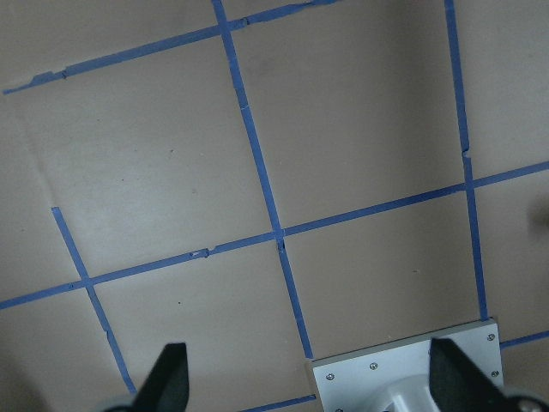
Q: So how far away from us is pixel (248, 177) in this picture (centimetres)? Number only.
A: 46.9
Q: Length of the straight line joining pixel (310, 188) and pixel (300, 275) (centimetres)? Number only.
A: 11.4
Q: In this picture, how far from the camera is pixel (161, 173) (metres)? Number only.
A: 0.464
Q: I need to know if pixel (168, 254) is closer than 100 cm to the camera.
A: Yes
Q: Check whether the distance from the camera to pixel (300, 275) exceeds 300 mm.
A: Yes
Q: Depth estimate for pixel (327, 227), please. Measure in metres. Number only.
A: 0.491
